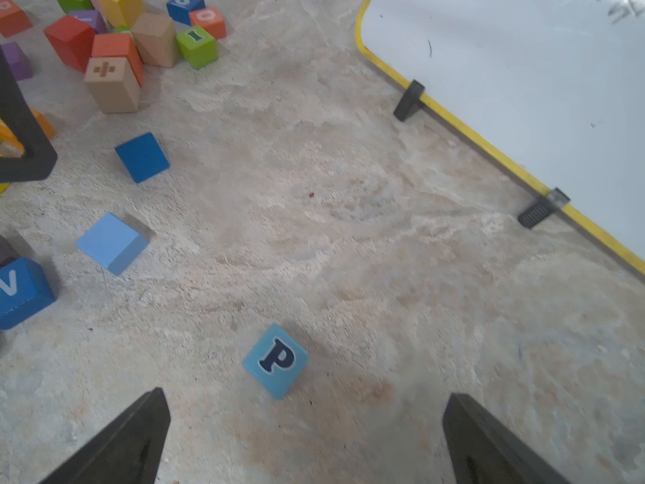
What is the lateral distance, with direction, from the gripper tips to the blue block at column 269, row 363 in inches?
0.8 in left
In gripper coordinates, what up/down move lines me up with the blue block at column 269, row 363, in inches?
1.8 in down
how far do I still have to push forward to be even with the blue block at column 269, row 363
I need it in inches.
2.3 in
